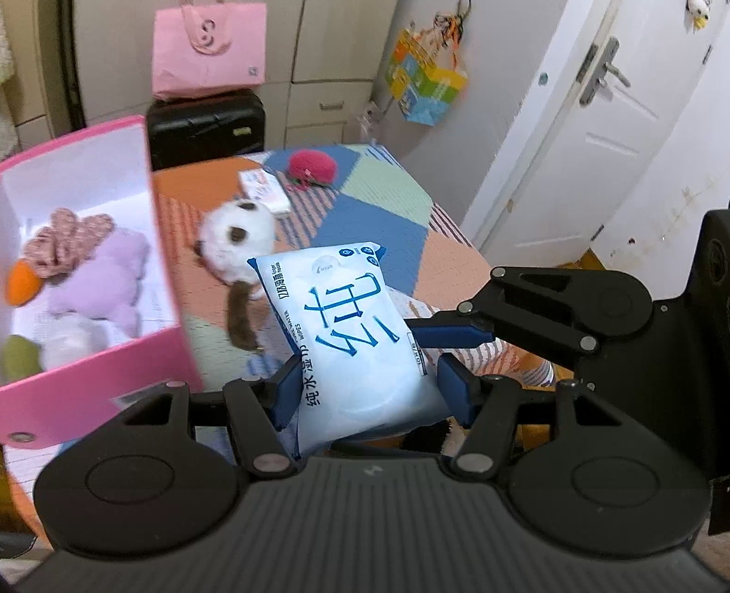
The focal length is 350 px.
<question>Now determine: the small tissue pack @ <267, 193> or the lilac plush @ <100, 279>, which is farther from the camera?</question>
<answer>The small tissue pack</answer>
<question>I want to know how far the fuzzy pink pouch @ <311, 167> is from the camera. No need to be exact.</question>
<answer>409 millimeters</answer>
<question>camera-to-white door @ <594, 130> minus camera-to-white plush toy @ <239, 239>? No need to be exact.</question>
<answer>497 millimeters</answer>
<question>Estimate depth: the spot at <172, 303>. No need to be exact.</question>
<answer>179 millimeters</answer>
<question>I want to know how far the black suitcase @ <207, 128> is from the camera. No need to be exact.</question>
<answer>765 millimeters</answer>
